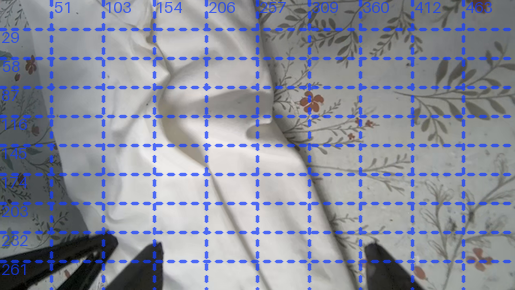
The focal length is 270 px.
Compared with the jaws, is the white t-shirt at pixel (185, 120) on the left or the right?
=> left
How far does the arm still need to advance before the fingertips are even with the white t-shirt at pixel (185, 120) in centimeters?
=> 11.0
